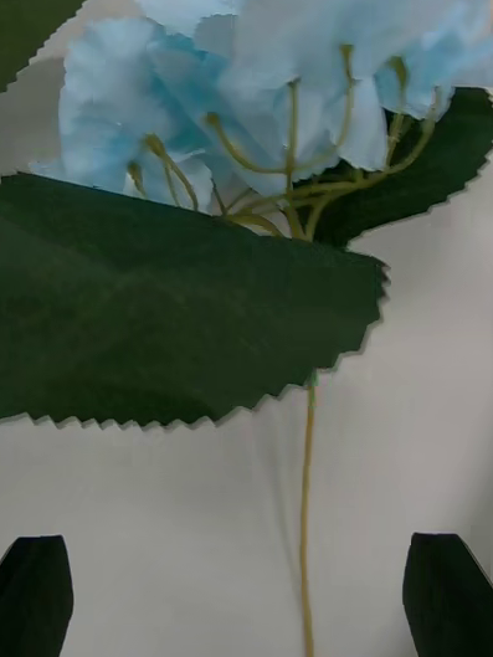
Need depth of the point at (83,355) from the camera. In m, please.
Roughly 0.091 m.
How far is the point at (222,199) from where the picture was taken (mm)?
It's roughly 195 mm from the lens.
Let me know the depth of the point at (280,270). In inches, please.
Somewhere near 4.2 in.
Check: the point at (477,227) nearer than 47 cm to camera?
yes
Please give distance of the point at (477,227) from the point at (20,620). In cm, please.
Roughly 21.1 cm.
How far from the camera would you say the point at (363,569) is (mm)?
Roughly 215 mm.
